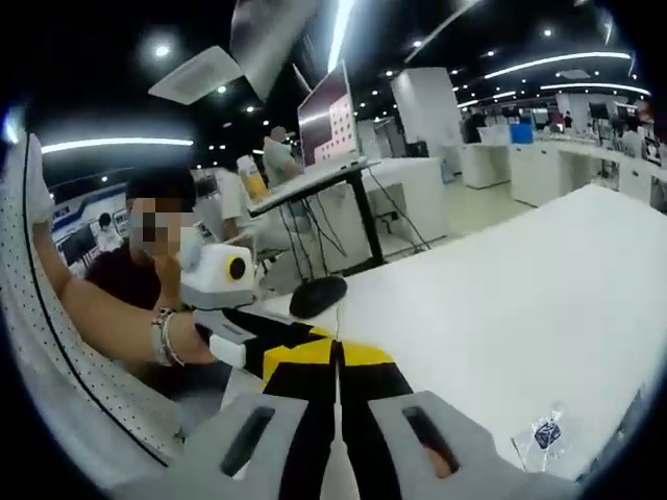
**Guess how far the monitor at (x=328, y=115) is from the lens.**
49.0 cm

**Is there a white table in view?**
yes

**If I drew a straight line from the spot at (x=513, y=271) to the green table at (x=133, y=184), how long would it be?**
I can't spot any green table.

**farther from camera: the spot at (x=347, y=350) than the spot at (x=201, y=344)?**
no

